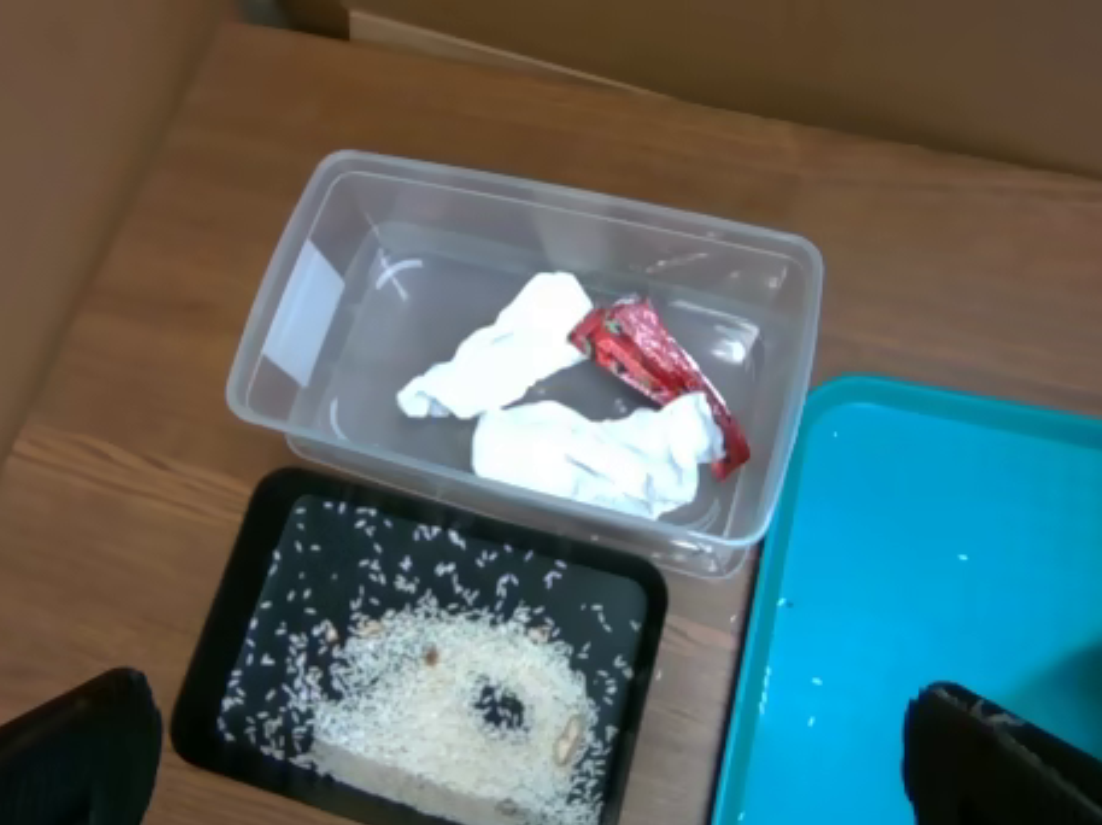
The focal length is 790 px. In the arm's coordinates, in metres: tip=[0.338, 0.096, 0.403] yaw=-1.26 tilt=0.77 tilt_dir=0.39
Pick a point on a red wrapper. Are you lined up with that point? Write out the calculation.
Red wrapper: pixel (620, 336)
Going straight down, the gripper lands at: (585, 692)
Error right in the picture ≈ 0.025 m
Error up in the picture ≈ 0.220 m
Picture right, in the arm's axes = (cos(yaw), sin(yaw)) = (cos(-1.26), sin(-1.26)) = (0.306, -0.952)
Picture up, in the arm's axes = (-sin(yaw), cos(yaw)) = (0.952, 0.306)
Move = error right × picture right + error up × picture up = 0.025 × (0.306, -0.952) + 0.220 × (0.952, 0.306) = (0.217, 0.044) m
New position = tip + move = (0.338, 0.096) + (0.217, 0.044) = (0.555, 0.140) m
Distance to move = √(0.217² + 0.044²) = 0.221 m
Lined up (within 0.02 m)? 0.221 ≥ 0.02, so no
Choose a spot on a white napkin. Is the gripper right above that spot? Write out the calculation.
White napkin: pixel (620, 466)
Going straight down, the gripper lands at: (585, 692)
Error right in the picture ≈ 0.024 m
Error up in the picture ≈ 0.135 m
Picture right, in the arm's axes = (cos(yaw), sin(yaw)) = (cos(-1.26), sin(-1.26)) = (0.306, -0.952)
Picture up, in the arm's axes = (-sin(yaw), cos(yaw)) = (0.952, 0.306)
Move = error right × picture right + error up × picture up = 0.024 × (0.306, -0.952) + 0.135 × (0.952, 0.306) = (0.136, 0.018) m
New position = tip + move = (0.338, 0.096) + (0.136, 0.018) = (0.474, 0.114) m
Distance to move = √(0.136² + 0.018²) = 0.137 m
Lined up (within 0.02 m)? 0.137 ≥ 0.02, so no
